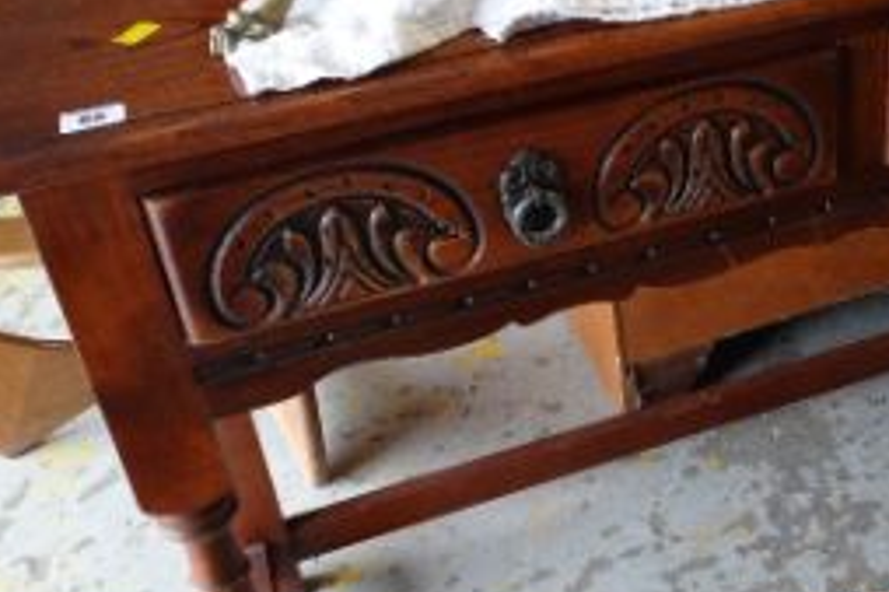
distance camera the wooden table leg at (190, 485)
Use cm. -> About 151.3 cm from the camera.
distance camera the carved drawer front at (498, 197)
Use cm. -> About 147.8 cm from the camera.
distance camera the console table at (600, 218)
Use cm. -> About 152.5 cm from the camera.
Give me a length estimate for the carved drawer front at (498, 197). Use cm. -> About 50.8 cm.
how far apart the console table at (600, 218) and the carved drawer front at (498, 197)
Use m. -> That's roughly 0.088 m.
